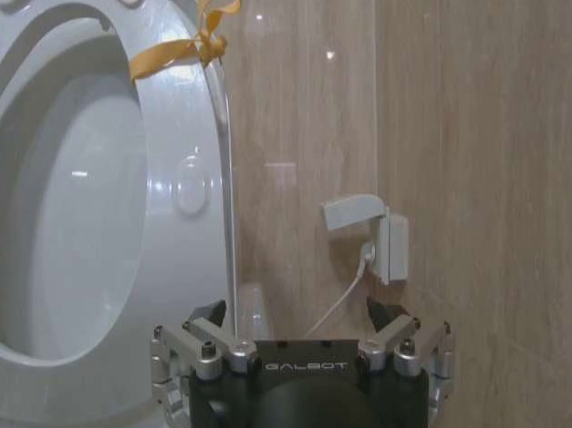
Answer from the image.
(1) The surface at (258, 47) or the surface at (476, 410), farther from camera?
Solution: The surface at (258, 47).
(2) Is the surface at (491, 237) or is the surface at (362, 184) the farther one from the camera?
Solution: The surface at (362, 184).
(3) For this image, determine the depth of the surface at (200, 264).
Solution: Around 11.0 inches.
(4) Measure the surface at (258, 47) to the surface at (362, 184), straight line.
Solution: Around 12.8 inches.
(5) Depth to the surface at (481, 354), please.
Solution: Around 14.3 inches.
(6) How far is the surface at (250, 180) from the surface at (491, 237)?
Solution: Around 17.7 inches.
(7) Estimate the distance from the camera to the surface at (250, 180).
Solution: Around 25.6 inches.
